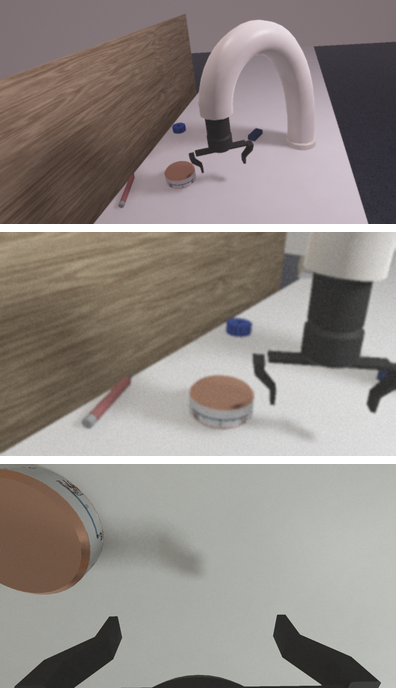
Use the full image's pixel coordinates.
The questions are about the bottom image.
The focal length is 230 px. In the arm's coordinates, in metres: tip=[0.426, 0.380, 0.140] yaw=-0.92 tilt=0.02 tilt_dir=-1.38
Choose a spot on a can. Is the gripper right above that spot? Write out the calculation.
Can: at (45, 531)
Spot straight below the gripper: (195, 583)
Gap right in the image ~ -0.095 m
Gap up in the image ~ 0.061 m
Image right, in the arm's axes = (cos(yaw), sin(yaw)) = (cos(-0.92), sin(-0.92)) = (0.606, -0.796)
Image up, in the arm's axes = (-sin(yaw), cos(yaw)) = (0.796, 0.606)
Move = gap right * image right + gap up * image up = -0.095 * (0.606, -0.796) + 0.061 * (0.796, 0.606) = (-0.009, 0.113) m
New position = tip + move = (0.426, 0.380) + (-0.009, 0.113) = (0.417, 0.493) m
Length of the move = sqrt((-0.009)**2 + 0.113**2) = 0.113 m
Lined up (within 0.02 m)? 0.113 >= 0.02, so no
